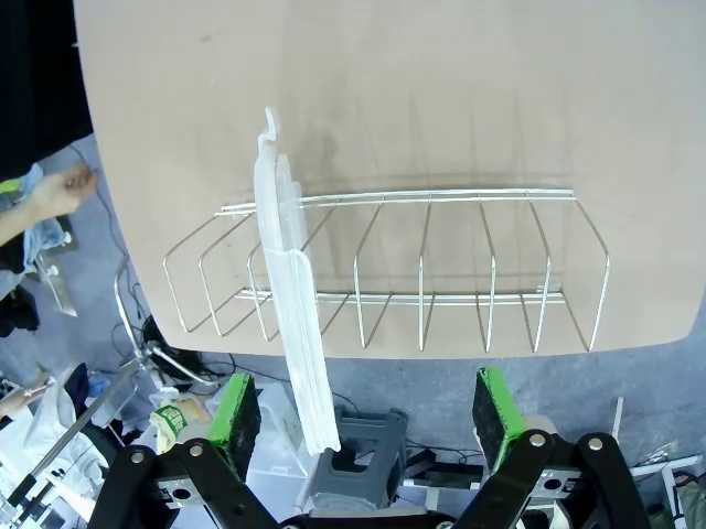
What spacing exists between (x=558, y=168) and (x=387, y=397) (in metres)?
1.48

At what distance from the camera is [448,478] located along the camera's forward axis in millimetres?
1650

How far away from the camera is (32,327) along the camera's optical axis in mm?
2004

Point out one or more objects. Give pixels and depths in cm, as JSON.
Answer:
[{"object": "spare translucent plastic lid", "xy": [292, 299], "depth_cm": 17.2}]

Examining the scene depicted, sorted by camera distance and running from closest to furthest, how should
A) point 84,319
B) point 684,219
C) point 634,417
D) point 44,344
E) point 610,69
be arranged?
1. point 610,69
2. point 684,219
3. point 634,417
4. point 84,319
5. point 44,344

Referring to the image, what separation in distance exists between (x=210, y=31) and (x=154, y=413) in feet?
5.61

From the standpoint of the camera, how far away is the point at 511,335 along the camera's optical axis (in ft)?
1.11

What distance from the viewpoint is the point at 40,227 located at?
141.4 centimetres

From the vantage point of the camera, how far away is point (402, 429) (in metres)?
1.62

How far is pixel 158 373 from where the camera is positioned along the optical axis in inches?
67.68

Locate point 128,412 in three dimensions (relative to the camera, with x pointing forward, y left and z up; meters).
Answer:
(2.073, 1.383, -0.898)

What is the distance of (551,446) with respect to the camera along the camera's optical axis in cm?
8.8

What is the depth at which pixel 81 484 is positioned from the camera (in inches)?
54.28

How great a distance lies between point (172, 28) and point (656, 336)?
0.53m

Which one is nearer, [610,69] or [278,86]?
[610,69]

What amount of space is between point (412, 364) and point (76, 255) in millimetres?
1650

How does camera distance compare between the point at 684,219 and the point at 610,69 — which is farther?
the point at 684,219

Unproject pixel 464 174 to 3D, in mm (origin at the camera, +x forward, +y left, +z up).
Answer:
(287, -83, 69)
